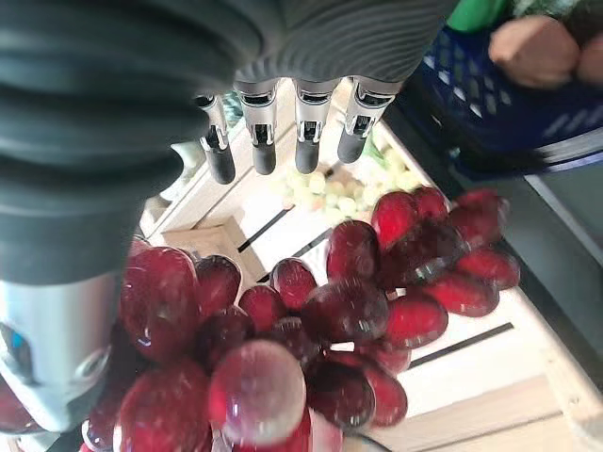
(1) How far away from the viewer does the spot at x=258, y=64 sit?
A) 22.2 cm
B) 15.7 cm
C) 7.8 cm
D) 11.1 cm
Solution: C
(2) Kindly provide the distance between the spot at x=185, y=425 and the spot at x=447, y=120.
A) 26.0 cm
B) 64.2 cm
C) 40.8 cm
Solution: C
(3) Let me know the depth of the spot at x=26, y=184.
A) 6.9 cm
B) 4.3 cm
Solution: B
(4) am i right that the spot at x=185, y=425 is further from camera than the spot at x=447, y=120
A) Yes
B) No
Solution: B
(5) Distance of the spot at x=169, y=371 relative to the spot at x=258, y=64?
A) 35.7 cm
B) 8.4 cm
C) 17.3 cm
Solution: B
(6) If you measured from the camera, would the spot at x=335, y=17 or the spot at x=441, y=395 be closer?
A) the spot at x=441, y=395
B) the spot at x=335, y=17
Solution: B
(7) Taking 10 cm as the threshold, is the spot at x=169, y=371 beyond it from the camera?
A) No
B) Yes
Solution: A
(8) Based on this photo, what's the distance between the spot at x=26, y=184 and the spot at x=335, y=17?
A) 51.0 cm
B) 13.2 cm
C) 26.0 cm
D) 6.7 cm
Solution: D
